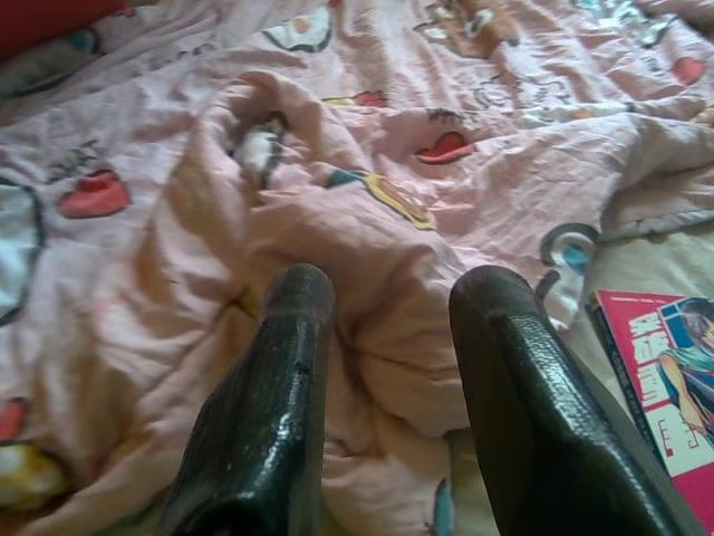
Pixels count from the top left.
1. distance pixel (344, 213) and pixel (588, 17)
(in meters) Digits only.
0.755
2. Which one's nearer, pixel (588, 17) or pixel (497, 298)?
pixel (497, 298)
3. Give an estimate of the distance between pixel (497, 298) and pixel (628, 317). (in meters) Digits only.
0.372
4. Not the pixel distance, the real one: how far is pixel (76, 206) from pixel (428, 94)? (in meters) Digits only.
0.441
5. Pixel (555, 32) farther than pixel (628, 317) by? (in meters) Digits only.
0.344
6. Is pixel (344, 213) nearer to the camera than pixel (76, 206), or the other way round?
pixel (344, 213)
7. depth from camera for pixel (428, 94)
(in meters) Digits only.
0.600
